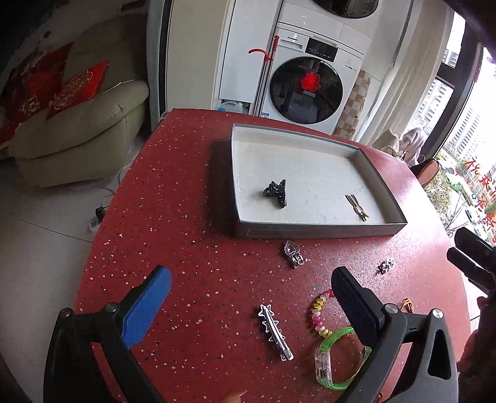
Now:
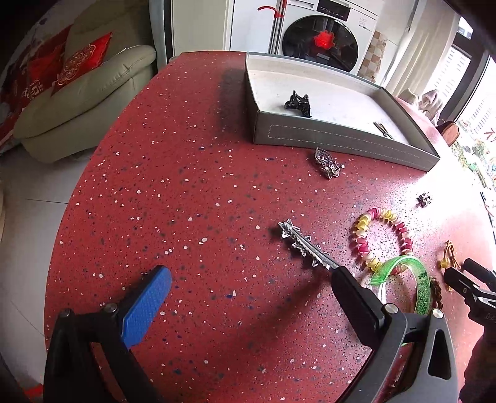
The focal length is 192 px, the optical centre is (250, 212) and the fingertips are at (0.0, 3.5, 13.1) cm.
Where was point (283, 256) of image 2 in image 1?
[255, 331]
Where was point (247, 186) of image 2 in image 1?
[229, 279]
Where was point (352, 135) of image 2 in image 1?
[318, 228]
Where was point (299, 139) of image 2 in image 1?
[273, 235]
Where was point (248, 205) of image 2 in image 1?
[230, 295]
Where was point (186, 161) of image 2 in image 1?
[181, 255]
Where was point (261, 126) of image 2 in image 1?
[241, 229]
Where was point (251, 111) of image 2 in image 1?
[233, 212]
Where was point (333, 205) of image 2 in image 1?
[296, 290]
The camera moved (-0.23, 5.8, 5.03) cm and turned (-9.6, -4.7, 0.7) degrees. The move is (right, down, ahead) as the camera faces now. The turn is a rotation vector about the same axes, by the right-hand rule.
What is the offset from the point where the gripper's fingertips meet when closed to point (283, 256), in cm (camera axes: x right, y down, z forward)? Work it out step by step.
In image 1: (255, 331)
Lens distortion: too large to triangulate
Estimated depth ≈ 12.6 cm
Right of the camera = (x - centre x) · depth / focal length = (283 - 250) · 12.6 / 192 = 2.2 cm
Down from the camera = (y - centre y) · depth / focal length = (256 - 212) · 12.6 / 192 = 2.9 cm
From the fingertips = (right, down, depth) - fingertips = (2.2, 2.9, 12.6) - (0.0, 3.5, 13.1) = (2.2, -0.6, -0.5) cm
Between the fingers? maybe
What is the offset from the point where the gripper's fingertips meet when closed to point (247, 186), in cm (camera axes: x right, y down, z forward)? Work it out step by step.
In image 1: (229, 279)
Lens distortion: too large to triangulate
Estimated depth ≈ 15.0 cm
Right of the camera = (x - centre x) · depth / focal length = (247 - 250) · 15.0 / 192 = -0.2 cm
Down from the camera = (y - centre y) · depth / focal length = (186 - 212) · 15.0 / 192 = -2.0 cm
From the fingertips = (right, down, depth) - fingertips = (-0.2, -2.0, 15.0) - (0.0, 3.5, 13.1) = (-0.2, -5.5, 1.9) cm
Between the fingers? no
